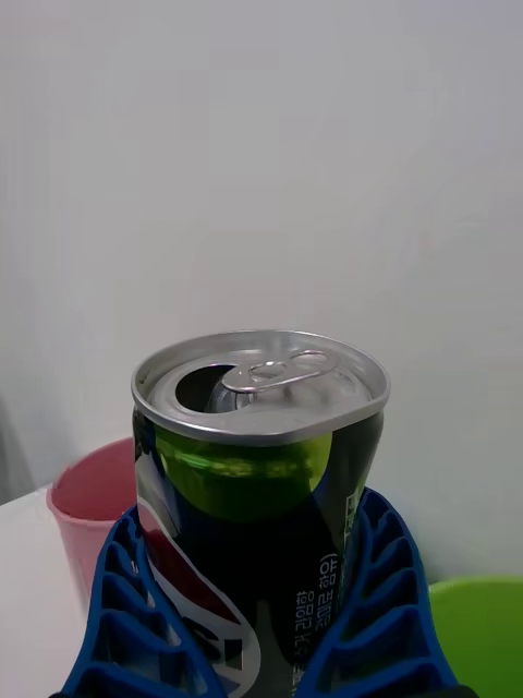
I'd like the distance from the camera to pixel <170, 240>. Round it. Answer: 45 cm
How far is pixel <137, 226> from pixel <311, 208>? Round it. Answer: 25 cm
Compare the depth of pixel <412, 288> and pixel <128, 259>. Which is farther? Answer: pixel <128, 259>
Say which is nearer to the lens: pixel <311, 208> or pixel <350, 63>. Answer: pixel <350, 63>
Is pixel <137, 226> more than 30 cm from where the picture was taken? Answer yes or no. Answer: yes
How far from pixel <170, 240> is pixel <290, 200>? Round it. Answer: 17 cm
How long would a straight line from pixel <412, 288> to pixel <350, 63> be? Round it. Answer: 15 cm
